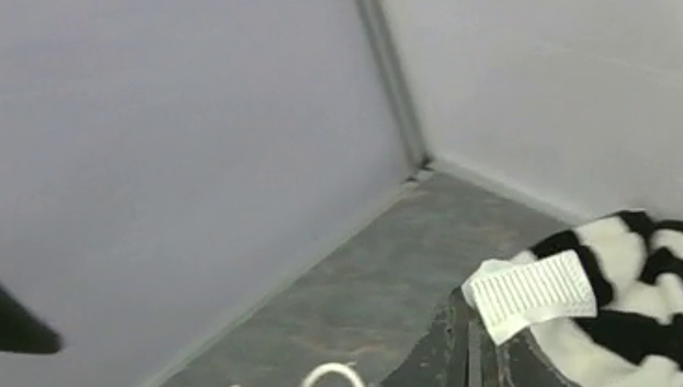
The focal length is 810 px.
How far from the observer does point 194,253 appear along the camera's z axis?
42.73 inches

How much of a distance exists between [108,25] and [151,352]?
0.401m

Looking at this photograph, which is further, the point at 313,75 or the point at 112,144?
the point at 313,75

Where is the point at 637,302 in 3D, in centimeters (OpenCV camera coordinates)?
(29.6, 10.9, 76.5)

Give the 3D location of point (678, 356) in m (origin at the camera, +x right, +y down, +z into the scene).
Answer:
(0.312, 0.151, 0.702)

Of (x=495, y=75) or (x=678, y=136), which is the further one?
(x=495, y=75)

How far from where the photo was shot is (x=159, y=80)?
99.0cm

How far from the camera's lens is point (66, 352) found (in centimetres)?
102.8

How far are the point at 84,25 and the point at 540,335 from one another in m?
0.584

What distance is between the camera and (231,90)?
1.045 m

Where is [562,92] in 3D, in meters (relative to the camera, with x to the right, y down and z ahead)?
(0.259, -0.119, 0.914)

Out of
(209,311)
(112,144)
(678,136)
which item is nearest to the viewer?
(678,136)

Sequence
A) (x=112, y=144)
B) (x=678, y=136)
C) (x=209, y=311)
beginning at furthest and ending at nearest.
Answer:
(x=209, y=311) > (x=112, y=144) > (x=678, y=136)

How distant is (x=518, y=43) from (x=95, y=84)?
476 millimetres

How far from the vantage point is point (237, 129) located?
1.065 metres

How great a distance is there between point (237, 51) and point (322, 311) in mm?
339

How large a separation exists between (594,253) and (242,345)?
0.455 m

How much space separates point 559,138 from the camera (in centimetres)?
97.0

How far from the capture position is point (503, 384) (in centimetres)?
10.0

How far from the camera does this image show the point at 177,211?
1.053m

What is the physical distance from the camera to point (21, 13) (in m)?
0.886

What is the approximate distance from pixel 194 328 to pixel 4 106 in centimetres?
34.9
